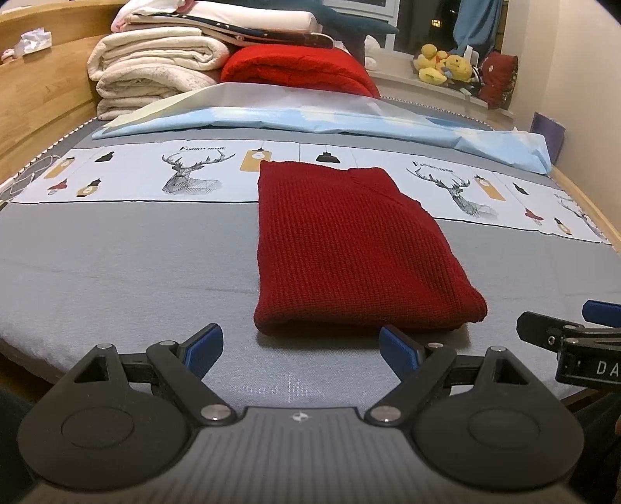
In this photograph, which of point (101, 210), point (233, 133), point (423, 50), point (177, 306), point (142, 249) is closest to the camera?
point (177, 306)

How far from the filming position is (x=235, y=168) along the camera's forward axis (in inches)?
23.36

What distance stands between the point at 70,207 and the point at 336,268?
571mm

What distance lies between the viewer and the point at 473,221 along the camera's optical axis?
51.7 centimetres

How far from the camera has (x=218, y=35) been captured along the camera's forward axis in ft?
2.649

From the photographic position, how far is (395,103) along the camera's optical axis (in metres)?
1.225

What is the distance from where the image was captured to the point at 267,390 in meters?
0.257

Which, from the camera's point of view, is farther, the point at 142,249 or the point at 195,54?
the point at 195,54

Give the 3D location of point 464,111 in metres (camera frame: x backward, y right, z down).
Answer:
(-1.312, 0.928, -0.841)

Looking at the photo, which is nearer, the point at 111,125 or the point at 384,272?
the point at 384,272

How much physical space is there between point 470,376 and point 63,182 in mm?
859

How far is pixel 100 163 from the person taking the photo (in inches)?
24.17

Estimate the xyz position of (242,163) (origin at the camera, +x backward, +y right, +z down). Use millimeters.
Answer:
(-612, -134, -210)

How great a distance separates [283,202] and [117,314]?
0.255 meters

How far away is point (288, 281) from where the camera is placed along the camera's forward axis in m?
0.280

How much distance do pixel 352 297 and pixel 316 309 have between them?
3.6 cm

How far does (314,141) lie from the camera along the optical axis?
29.58 inches

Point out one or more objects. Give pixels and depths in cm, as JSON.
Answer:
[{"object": "red knit garment", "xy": [349, 248], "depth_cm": 30.0}, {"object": "bed", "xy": [128, 264], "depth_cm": 36.5}]
